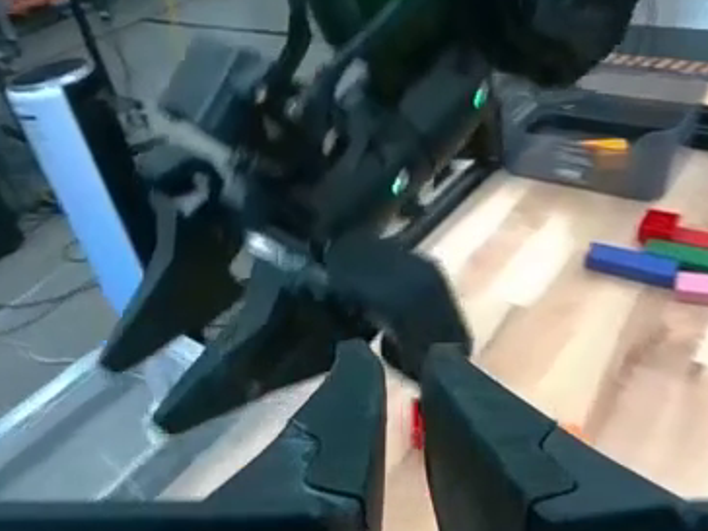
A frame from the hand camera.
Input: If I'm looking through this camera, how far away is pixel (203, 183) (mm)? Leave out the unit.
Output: 281
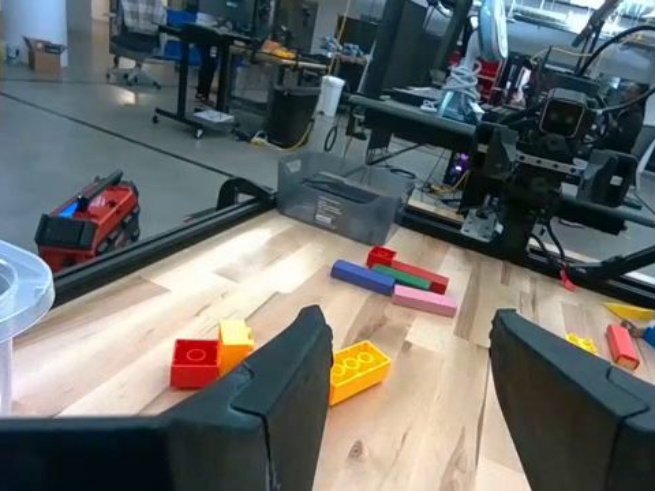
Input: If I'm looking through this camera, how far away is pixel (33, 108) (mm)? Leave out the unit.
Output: 3976
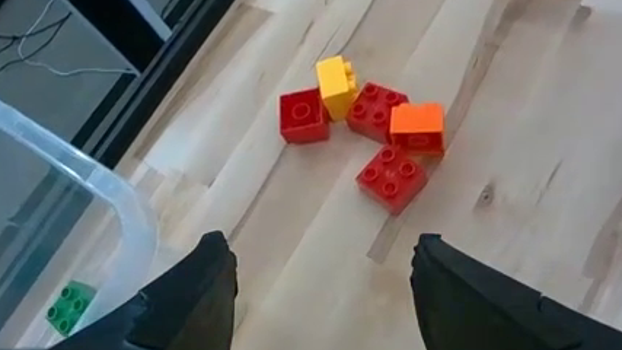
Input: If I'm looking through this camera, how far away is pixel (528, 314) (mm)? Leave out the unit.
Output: 70
